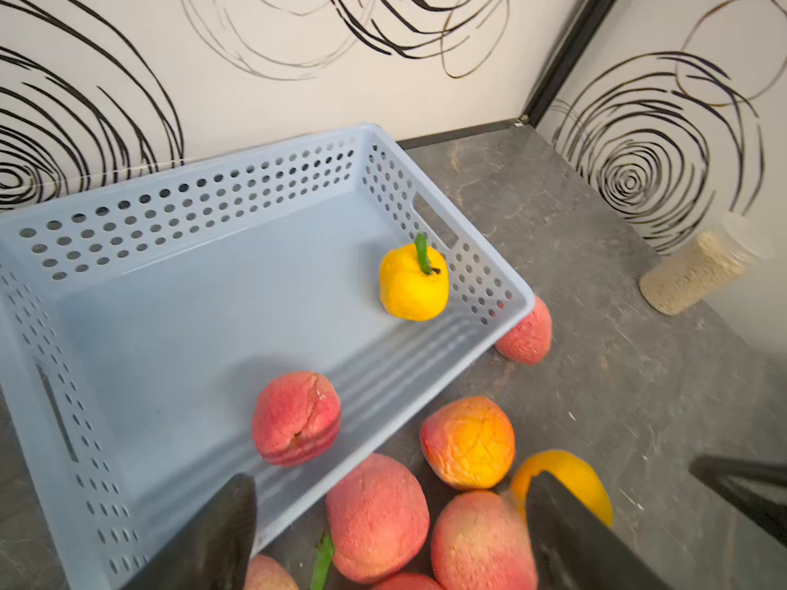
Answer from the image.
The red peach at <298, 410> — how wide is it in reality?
about 61 millimetres
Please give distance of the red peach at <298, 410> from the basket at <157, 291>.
about 173 millimetres
